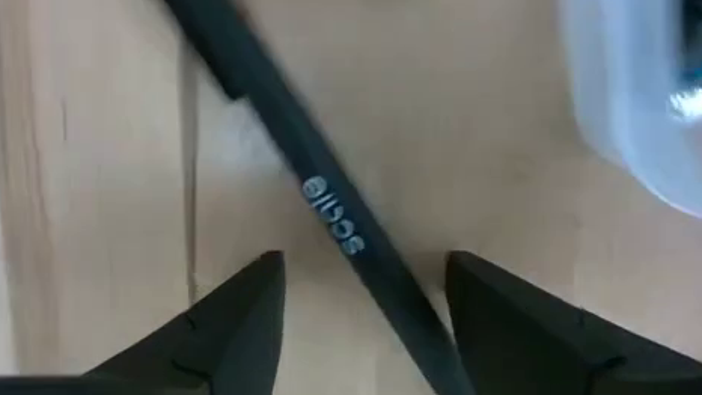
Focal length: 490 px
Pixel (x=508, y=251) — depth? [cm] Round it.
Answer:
It's 11 centimetres away.
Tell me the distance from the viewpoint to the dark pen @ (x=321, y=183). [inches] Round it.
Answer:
Looks like 4 inches.
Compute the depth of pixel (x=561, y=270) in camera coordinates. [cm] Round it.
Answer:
Maybe 11 centimetres.
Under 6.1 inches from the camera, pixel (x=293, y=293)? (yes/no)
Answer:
yes
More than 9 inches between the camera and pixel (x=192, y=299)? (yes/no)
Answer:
no
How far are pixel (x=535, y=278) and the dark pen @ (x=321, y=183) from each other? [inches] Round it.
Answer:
Estimated: 2 inches.
